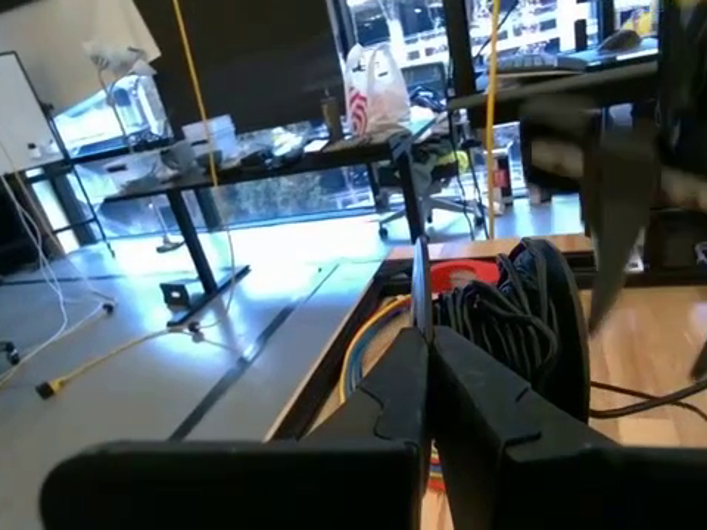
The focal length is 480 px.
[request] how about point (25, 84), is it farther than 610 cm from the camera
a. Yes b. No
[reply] b.
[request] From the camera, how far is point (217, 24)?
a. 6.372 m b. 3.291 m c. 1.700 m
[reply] b.
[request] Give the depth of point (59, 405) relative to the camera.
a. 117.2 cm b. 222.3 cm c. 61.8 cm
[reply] b.
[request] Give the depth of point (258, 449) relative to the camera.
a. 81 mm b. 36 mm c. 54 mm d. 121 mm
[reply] b.
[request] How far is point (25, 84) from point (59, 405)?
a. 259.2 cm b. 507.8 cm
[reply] a.
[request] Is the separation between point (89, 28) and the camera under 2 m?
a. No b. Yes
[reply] a.
